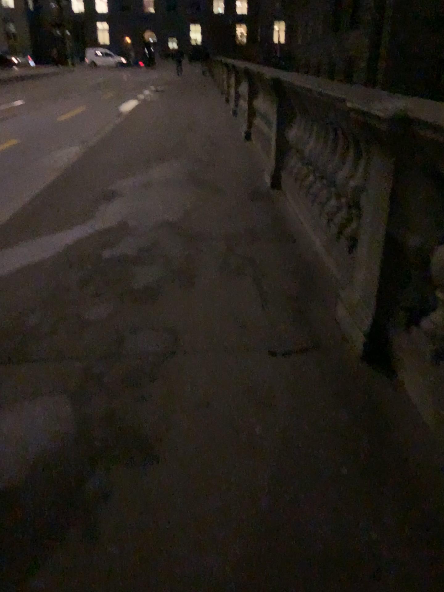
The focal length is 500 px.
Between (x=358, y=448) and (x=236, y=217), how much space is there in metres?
2.73

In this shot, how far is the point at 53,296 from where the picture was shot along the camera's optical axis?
9.62ft

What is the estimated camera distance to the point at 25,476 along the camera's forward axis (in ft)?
5.49

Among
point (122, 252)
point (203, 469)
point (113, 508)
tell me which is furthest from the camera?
point (122, 252)

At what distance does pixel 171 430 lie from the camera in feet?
6.11

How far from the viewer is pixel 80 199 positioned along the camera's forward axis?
4.82 metres

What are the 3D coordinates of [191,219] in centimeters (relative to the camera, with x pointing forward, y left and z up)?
(415, 24, 58)

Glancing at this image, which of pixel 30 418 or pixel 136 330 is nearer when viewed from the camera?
pixel 30 418

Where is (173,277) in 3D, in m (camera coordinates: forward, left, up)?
(3.12, 0.30, 0.08)

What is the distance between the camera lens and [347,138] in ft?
9.66

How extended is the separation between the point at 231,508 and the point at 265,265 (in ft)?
6.33

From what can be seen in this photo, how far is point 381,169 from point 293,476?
1.25 meters

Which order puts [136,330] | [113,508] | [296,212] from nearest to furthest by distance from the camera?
[113,508], [136,330], [296,212]

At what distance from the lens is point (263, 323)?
8.46 ft

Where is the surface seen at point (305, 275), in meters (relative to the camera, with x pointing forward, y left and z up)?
(3.09, -0.53, 0.09)

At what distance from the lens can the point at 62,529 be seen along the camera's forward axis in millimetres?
1483

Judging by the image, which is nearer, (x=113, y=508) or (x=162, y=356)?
(x=113, y=508)

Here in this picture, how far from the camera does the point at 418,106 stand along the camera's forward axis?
182 cm

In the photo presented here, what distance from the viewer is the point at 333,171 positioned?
3.31 m

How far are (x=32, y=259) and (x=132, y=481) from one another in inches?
89.1

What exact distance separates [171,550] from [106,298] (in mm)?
1709

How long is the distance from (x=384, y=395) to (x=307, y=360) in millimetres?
384

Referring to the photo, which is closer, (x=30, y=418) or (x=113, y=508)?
(x=113, y=508)
